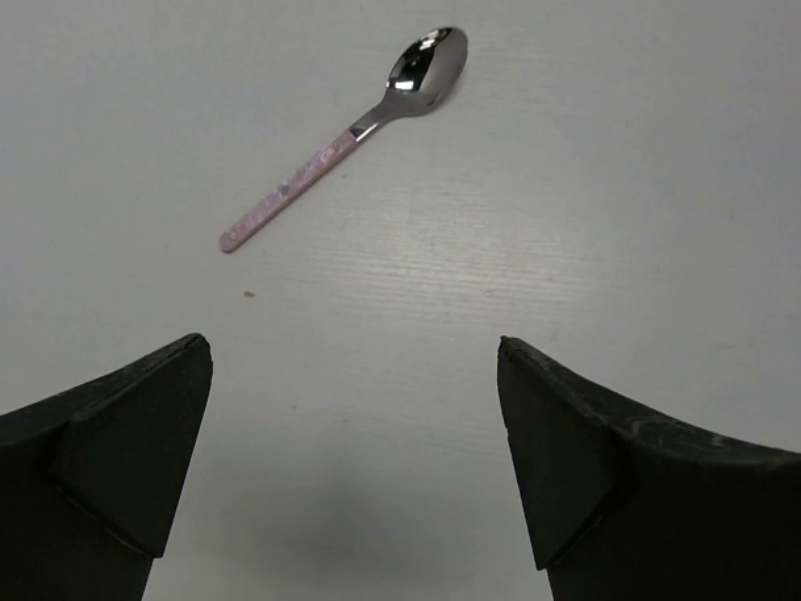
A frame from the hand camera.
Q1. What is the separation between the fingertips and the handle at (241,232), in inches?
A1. 9 inches.

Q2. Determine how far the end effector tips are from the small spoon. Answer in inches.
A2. 9 inches.

